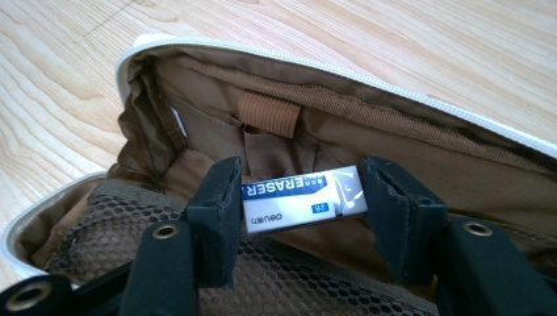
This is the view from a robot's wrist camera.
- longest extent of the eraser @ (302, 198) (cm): 3.7
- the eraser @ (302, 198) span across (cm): 1.4
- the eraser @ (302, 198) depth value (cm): 8.7
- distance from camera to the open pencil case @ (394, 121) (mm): 100
